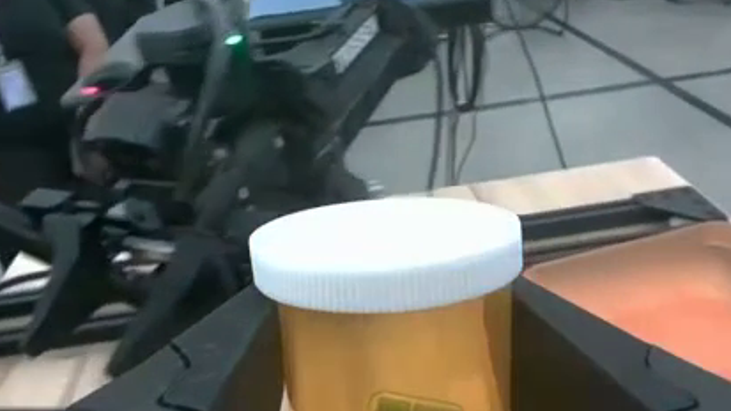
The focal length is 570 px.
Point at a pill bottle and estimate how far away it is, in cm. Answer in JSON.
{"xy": [388, 273], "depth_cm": 7.6}
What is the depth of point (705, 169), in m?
2.327
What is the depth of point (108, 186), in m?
0.340
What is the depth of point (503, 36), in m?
4.046
